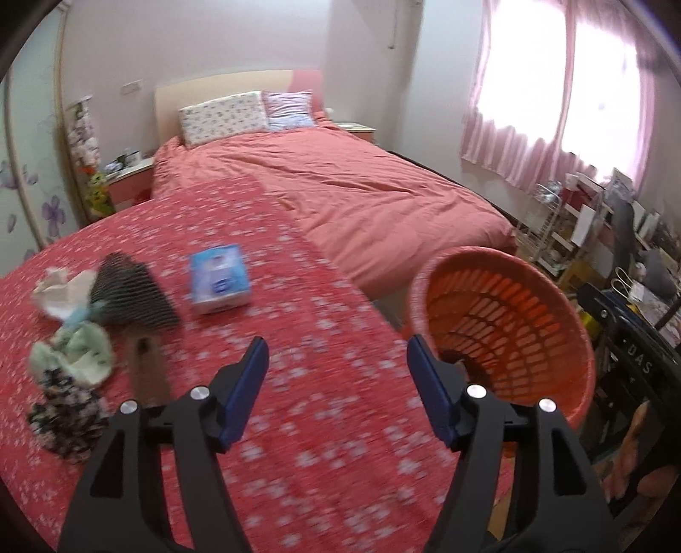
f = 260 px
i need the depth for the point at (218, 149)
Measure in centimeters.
144cm.
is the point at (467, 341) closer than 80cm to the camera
Yes.
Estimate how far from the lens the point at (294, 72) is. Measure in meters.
1.77m.
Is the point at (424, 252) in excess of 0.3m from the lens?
Yes.
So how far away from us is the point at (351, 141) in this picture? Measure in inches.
66in.
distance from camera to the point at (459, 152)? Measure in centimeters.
229cm.
